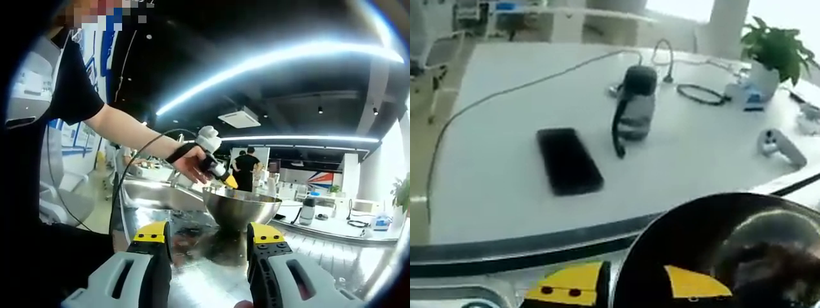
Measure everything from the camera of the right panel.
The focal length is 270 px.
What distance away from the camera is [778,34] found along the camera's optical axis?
0.949 m

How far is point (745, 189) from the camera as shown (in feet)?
1.443

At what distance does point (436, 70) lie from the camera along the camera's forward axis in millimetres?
1795

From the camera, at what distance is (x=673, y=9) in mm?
3877

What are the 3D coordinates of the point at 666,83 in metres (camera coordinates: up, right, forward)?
(0.239, 0.174, 0.899)

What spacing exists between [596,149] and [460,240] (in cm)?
27.8

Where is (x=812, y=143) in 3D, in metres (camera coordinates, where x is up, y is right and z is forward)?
(0.029, 0.606, 0.684)

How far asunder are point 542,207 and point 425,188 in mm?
1538

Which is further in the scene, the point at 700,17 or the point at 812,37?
the point at 700,17

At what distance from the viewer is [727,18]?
3.062 m

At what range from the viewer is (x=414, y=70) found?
8.345 feet

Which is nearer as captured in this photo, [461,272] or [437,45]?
[461,272]

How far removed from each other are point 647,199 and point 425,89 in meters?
3.084

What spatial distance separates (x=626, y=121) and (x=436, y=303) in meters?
0.424

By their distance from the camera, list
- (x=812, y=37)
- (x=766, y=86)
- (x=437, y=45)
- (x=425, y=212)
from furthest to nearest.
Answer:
1. (x=812, y=37)
2. (x=437, y=45)
3. (x=425, y=212)
4. (x=766, y=86)

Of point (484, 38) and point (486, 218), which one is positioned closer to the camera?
point (486, 218)

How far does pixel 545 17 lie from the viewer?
334.7 cm

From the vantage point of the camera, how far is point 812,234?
0.523ft

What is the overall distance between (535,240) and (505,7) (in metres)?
3.425

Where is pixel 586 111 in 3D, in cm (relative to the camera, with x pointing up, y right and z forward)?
(9.3, -6.4, 60.5)

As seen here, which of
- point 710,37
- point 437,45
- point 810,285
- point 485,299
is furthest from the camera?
point 710,37

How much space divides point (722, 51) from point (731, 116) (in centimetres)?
300.3

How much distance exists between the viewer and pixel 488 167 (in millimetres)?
391
